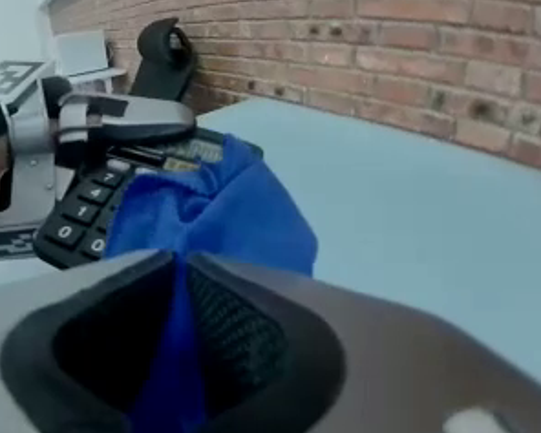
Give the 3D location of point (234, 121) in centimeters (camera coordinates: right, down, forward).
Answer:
(-8.2, -23.2, 66.2)

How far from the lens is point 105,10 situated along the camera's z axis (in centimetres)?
115.4

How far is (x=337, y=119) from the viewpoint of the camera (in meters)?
0.68

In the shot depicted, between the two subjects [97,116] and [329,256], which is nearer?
[97,116]

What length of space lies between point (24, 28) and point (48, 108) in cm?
375.9

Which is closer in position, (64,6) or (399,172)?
(399,172)

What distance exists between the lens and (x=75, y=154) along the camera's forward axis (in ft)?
0.53

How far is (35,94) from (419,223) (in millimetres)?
463

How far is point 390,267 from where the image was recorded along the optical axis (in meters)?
0.34

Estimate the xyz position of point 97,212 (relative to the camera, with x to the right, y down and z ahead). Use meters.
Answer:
(-0.097, 0.003, 0.143)

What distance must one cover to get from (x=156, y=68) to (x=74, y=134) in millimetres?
908

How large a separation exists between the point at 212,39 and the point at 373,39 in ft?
1.82

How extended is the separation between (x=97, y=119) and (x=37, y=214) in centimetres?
8.1

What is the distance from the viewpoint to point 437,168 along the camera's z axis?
507 millimetres

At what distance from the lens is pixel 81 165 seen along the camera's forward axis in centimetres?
16.7

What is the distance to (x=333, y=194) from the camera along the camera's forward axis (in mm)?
448

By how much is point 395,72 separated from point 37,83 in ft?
2.18

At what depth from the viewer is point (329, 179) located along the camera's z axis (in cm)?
47.7

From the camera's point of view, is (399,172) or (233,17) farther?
(233,17)

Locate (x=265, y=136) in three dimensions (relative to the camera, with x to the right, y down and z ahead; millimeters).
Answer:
(-5, -173, 601)

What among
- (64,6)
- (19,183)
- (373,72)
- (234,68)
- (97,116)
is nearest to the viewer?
(19,183)

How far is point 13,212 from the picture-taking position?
0.12 meters

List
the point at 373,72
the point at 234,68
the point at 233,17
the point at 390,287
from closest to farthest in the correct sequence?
1. the point at 390,287
2. the point at 373,72
3. the point at 233,17
4. the point at 234,68
